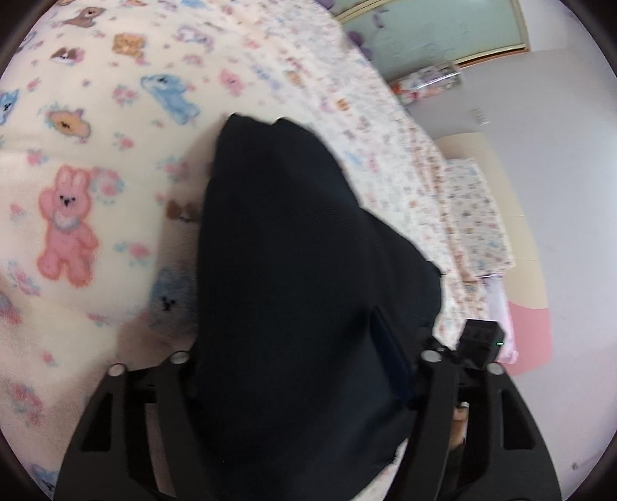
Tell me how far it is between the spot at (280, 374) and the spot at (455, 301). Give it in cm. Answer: 83.6
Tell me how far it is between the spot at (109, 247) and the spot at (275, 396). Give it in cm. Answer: 8.9
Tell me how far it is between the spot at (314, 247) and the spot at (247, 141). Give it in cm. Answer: 7.2
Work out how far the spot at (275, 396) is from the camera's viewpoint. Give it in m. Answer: 0.082
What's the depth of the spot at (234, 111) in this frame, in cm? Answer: 15.2
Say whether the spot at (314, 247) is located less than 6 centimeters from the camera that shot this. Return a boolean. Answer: false
